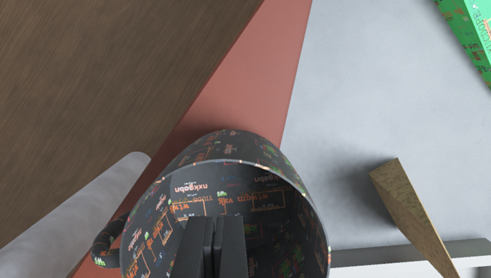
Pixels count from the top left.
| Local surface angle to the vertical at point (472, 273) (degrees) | 90 |
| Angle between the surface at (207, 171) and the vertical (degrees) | 90 |
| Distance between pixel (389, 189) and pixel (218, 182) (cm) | 12 |
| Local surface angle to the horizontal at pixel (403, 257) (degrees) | 90 |
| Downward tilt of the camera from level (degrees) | 80 |
